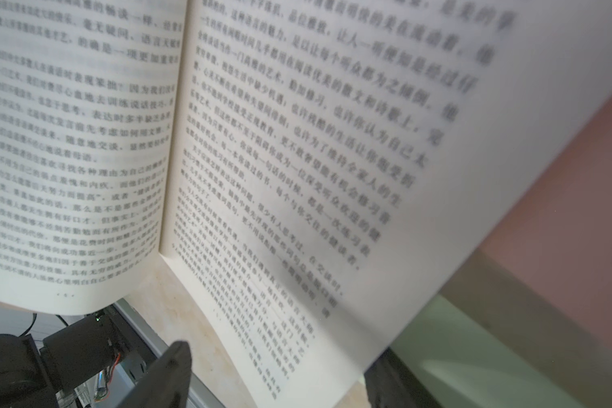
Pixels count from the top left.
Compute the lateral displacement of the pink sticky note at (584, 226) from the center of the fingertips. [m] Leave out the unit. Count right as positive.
0.069
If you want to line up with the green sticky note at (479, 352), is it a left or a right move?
right
